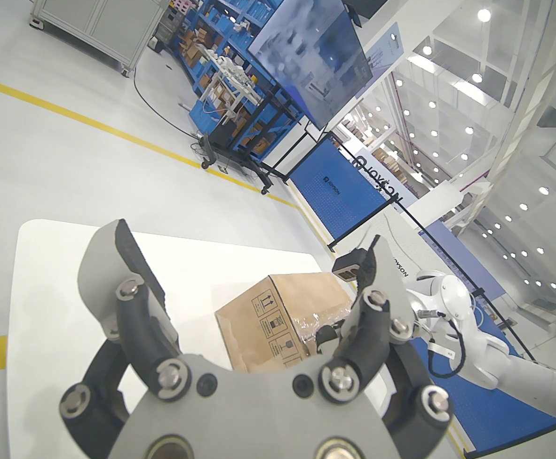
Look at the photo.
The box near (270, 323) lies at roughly 38cm from the camera.
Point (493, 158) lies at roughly 456cm from the camera.
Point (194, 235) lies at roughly 153cm from the camera.
